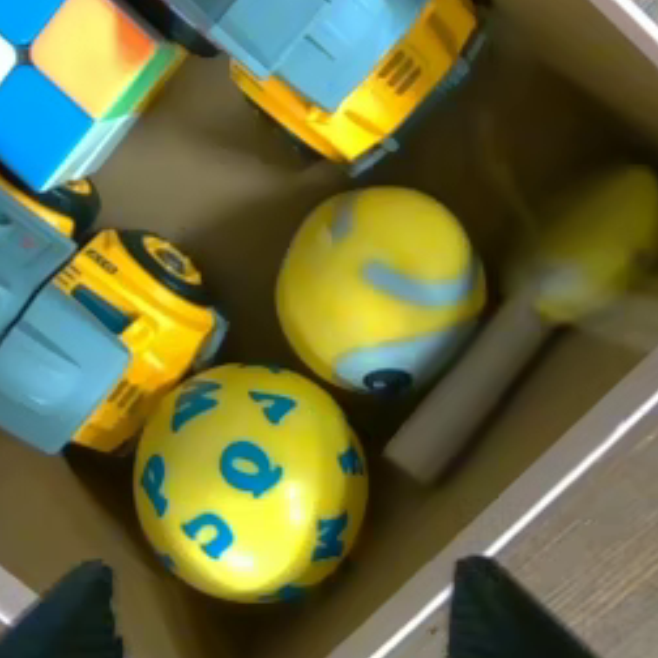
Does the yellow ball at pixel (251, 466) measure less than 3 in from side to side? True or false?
True
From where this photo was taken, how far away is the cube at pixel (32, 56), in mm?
About 211 mm
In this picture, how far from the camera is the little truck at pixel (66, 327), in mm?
About 211 mm
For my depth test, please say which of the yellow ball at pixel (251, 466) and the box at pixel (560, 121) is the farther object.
The box
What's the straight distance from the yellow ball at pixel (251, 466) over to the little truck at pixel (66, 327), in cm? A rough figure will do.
About 6 cm
